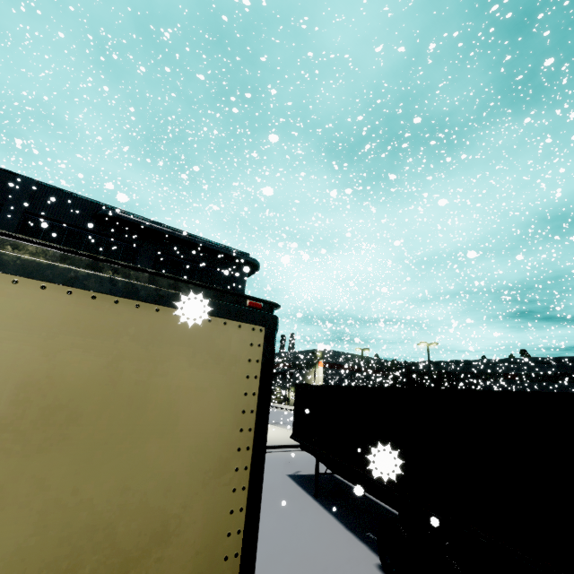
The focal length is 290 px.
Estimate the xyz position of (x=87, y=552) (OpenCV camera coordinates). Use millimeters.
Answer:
(-1006, 1341, 1447)

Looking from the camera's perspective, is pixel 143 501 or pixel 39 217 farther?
pixel 39 217

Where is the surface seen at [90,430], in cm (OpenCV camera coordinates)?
(-107, 78, 156)

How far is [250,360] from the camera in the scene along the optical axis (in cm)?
219

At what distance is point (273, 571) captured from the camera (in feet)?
18.3

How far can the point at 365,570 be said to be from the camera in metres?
5.86

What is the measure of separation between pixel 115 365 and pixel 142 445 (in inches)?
19.4

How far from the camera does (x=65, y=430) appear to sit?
4.94ft

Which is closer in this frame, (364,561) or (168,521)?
(168,521)

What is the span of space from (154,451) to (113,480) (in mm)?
227

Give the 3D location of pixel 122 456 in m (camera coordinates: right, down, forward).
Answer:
(-0.93, 0.96, 1.62)

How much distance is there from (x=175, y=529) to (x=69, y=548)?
1.67 ft

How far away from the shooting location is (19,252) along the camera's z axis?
1603 millimetres

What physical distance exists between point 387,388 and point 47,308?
24.1 ft

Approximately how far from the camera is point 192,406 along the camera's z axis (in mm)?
1884

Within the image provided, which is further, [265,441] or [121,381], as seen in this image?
[265,441]

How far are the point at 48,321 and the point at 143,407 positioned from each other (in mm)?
715

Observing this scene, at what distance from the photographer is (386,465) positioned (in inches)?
66.5

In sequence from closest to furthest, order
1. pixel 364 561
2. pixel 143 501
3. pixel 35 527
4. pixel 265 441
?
pixel 35 527
pixel 143 501
pixel 265 441
pixel 364 561

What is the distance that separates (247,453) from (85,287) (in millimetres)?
1511

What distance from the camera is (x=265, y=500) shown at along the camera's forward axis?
9.05 meters

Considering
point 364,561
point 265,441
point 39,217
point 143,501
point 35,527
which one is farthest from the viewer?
point 39,217

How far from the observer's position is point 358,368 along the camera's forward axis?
192 feet
